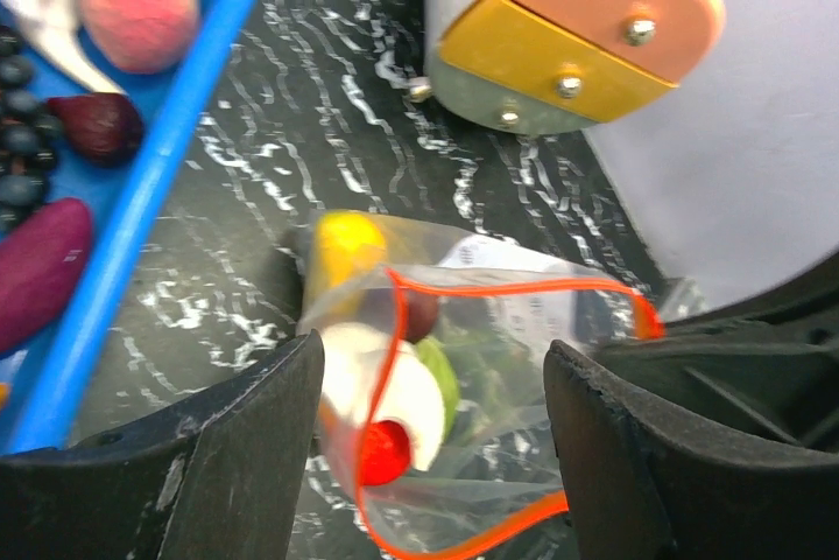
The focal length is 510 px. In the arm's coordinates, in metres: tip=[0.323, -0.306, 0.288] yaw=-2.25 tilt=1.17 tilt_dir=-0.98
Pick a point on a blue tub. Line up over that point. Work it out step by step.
Blue tub: pixel (46, 370)
Going straight down, the gripper lands at: (222, 371)
Offset right in the image ≈ -0.100 m
Offset up in the image ≈ -0.005 m
Image right, in the arm's axes = (cos(yaw), sin(yaw)) = (cos(-2.25), sin(-2.25)) = (-0.628, -0.778)
Image up, in the arm's axes = (-sin(yaw), cos(yaw)) = (0.778, -0.628)
Move = offset right · image right + offset up · image up = -0.100 · (-0.628, -0.778) + (-0.005) · (0.778, -0.628) = (0.059, 0.081) m
Goal = tip + move = (0.323, -0.306) + (0.059, 0.081) = (0.382, -0.225) m
Distance to move = √(0.059² + 0.081²) = 0.100 m
Lined up to begin with (within 0.02 m)? 0.100 ≥ 0.02, so no
